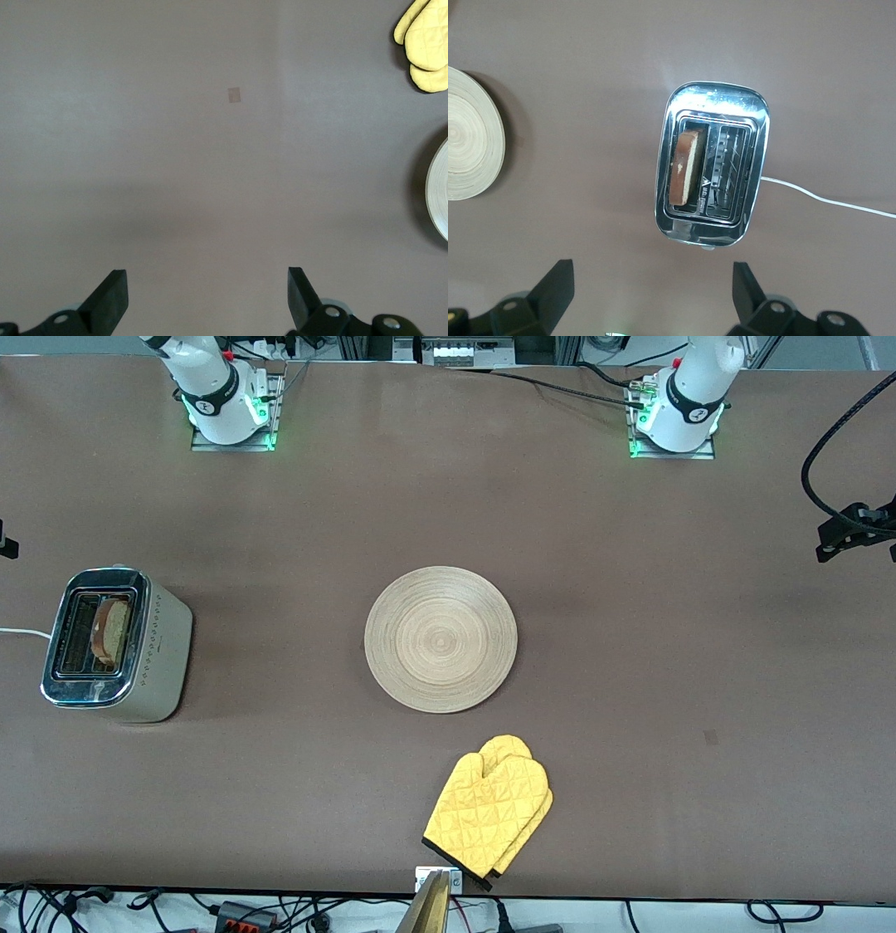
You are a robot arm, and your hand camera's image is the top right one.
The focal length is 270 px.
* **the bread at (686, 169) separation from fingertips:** 20 cm.
